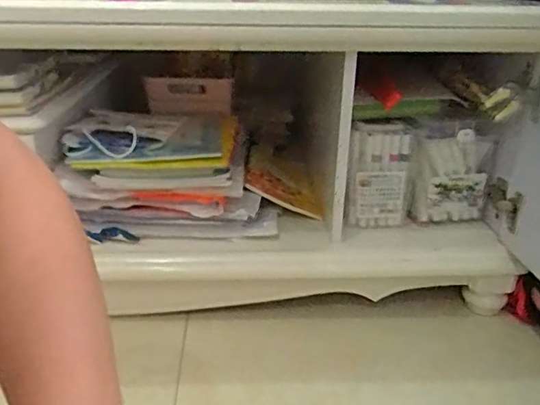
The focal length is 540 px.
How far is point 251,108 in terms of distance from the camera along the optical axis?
119.2 cm

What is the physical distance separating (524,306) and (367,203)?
27.7 centimetres

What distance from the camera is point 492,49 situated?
2.209ft

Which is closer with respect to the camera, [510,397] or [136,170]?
[510,397]

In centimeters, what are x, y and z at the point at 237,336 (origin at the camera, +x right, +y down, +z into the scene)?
(-4.8, 19.5, 78.6)

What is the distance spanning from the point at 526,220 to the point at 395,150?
0.214 meters

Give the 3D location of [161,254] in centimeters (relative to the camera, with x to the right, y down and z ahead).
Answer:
(-15.7, 7.6, 78.5)

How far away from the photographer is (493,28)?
2.121 ft

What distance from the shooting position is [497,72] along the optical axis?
2.390ft

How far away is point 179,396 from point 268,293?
19.9 cm

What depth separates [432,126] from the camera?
0.810 m

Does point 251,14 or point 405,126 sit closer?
point 251,14

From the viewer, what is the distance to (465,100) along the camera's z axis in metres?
0.812

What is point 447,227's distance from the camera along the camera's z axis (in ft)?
2.804

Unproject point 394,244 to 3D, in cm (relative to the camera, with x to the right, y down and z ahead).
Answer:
(18.5, 6.2, 80.5)

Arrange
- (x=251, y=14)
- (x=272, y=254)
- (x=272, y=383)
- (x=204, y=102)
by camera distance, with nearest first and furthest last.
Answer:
1. (x=251, y=14)
2. (x=272, y=383)
3. (x=272, y=254)
4. (x=204, y=102)

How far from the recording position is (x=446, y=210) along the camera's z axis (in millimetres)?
848

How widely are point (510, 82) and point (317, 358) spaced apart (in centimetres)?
45.7

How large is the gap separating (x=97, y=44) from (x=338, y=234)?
41.5 cm

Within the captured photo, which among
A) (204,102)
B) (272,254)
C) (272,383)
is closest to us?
(272,383)

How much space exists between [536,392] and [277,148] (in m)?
0.736

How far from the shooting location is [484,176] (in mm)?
842

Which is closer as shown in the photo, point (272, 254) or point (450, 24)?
point (450, 24)
